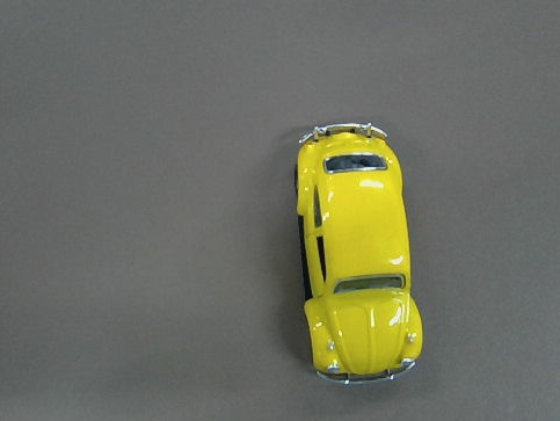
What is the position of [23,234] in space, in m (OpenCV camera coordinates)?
(-0.119, 0.011, 0.247)

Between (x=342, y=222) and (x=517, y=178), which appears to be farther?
(x=517, y=178)

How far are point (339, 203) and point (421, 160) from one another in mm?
63

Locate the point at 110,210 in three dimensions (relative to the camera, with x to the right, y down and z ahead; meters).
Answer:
(-0.080, 0.000, 0.250)

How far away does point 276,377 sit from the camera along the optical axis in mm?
240

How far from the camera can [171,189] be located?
253mm

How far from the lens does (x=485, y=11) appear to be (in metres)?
0.27

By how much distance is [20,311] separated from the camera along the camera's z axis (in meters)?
0.24

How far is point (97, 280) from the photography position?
24.4 cm

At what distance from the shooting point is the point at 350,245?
21.7 centimetres

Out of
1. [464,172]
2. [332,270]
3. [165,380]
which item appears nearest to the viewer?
[332,270]

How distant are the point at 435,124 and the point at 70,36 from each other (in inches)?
7.31

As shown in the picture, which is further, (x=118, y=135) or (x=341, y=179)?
(x=118, y=135)

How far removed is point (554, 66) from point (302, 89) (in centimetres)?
12.8

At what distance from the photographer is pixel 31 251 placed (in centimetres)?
24.5

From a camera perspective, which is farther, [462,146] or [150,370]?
[462,146]

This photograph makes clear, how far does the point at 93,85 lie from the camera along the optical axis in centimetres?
26.0

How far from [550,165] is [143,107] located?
0.655 ft

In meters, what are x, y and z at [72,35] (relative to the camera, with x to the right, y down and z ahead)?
(-0.103, -0.087, 0.264)

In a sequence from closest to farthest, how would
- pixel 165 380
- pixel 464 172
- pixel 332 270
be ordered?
1. pixel 332 270
2. pixel 165 380
3. pixel 464 172

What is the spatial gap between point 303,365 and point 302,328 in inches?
0.64

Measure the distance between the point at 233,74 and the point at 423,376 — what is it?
0.551 feet

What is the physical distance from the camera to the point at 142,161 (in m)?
0.26
